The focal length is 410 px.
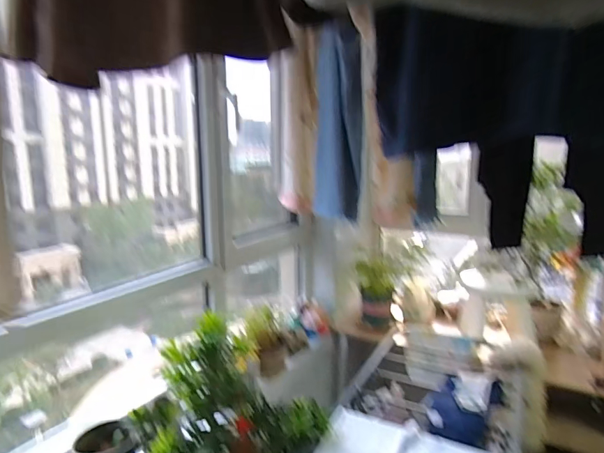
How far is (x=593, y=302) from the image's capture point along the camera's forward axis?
1.85m

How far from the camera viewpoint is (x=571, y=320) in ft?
5.50

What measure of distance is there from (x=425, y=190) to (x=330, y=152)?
11.64 inches

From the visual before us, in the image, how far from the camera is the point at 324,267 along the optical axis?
1899mm

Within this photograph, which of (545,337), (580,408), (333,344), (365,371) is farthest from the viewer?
(333,344)

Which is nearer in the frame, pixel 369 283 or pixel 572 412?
pixel 572 412

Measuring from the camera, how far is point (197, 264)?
4.343 feet

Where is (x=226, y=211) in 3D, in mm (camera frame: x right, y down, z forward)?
(-254, -50, 1377)

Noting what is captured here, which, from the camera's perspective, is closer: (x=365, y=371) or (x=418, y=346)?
(x=365, y=371)

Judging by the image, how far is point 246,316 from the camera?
5.107 feet

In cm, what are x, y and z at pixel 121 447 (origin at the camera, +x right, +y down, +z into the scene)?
(-43.7, 53.5, 99.4)

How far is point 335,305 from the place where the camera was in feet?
6.25

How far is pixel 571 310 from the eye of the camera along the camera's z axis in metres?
1.67

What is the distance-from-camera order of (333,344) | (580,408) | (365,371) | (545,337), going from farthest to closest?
(333,344) > (545,337) > (580,408) > (365,371)

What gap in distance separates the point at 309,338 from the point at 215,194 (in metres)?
0.85

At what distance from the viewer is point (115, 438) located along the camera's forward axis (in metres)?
1.04

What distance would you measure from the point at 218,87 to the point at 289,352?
1044 mm

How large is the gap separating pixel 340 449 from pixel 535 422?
72.6 cm

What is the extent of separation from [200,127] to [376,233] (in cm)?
119.6

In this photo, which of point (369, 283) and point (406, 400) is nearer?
point (406, 400)

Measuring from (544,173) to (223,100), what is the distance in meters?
1.16

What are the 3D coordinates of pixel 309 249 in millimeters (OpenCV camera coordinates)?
(34, 105, 1909)

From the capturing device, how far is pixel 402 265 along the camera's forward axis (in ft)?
6.23
